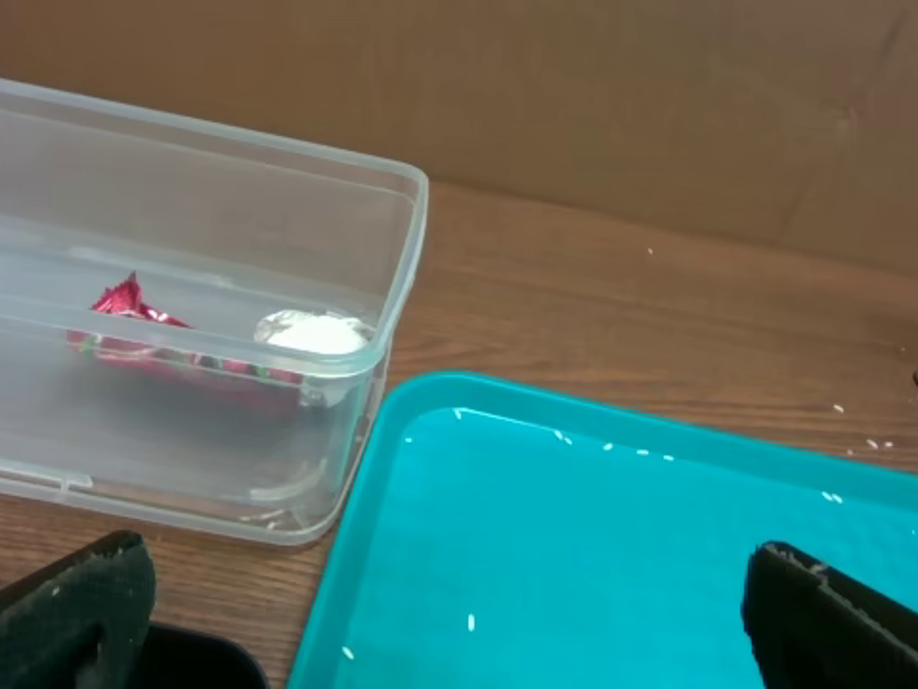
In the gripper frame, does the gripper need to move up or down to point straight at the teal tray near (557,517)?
It's down.
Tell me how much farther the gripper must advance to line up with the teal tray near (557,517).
Approx. 16.6 cm.
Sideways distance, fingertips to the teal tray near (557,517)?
Probably 5.3 cm to the right.
